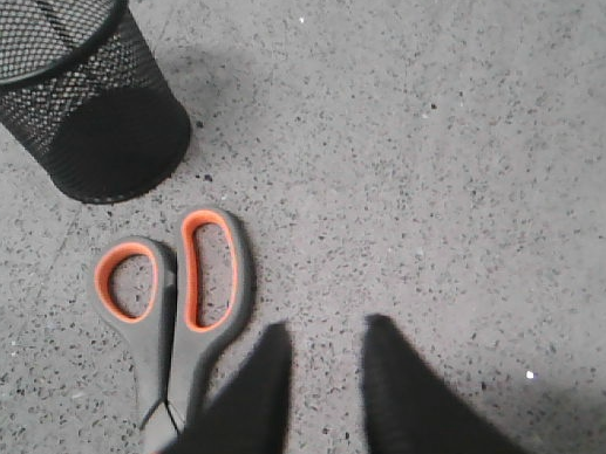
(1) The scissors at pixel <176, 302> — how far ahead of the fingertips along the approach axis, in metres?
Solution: 0.140 metres
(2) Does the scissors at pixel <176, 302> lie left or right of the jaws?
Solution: left
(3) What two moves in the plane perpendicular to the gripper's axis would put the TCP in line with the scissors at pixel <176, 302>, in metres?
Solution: left 0.071 metres and down 0.066 metres
